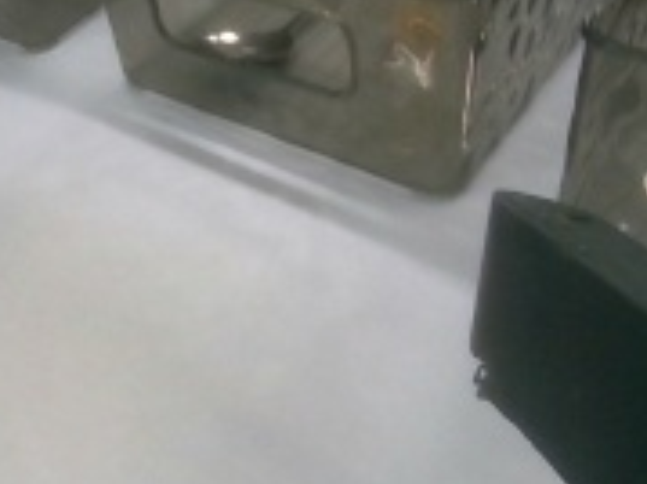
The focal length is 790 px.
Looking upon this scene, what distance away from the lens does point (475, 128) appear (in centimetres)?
25.4

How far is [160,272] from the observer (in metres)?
0.252

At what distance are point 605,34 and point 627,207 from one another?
0.049 metres

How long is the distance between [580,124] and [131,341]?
0.447 ft

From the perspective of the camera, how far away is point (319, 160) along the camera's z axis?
28.4 cm

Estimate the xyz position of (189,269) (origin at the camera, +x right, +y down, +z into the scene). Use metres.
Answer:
(-0.043, 0.009, 0.252)

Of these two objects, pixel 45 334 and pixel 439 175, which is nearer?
pixel 45 334

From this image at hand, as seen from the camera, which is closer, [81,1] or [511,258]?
[511,258]

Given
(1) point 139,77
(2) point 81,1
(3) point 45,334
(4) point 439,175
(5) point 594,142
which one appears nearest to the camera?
(5) point 594,142

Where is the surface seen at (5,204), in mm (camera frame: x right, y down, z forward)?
(-118, -14, 278)

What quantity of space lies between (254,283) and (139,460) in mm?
66

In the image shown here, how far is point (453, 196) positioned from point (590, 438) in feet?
0.609

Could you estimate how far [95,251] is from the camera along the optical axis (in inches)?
10.22

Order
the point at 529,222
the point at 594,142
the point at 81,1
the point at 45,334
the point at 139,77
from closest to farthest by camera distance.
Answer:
1. the point at 529,222
2. the point at 594,142
3. the point at 45,334
4. the point at 139,77
5. the point at 81,1

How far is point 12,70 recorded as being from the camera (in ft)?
1.109

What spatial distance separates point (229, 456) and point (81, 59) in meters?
0.209

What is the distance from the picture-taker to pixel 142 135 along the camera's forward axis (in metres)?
0.301

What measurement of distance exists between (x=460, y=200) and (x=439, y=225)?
13 millimetres

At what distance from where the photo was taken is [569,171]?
22.7 centimetres

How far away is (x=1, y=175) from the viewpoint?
0.946 feet

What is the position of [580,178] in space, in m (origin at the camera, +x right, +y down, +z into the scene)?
(0.065, -0.017, 0.225)

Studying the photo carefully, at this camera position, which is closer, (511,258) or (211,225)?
(511,258)

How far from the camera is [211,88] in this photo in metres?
0.292
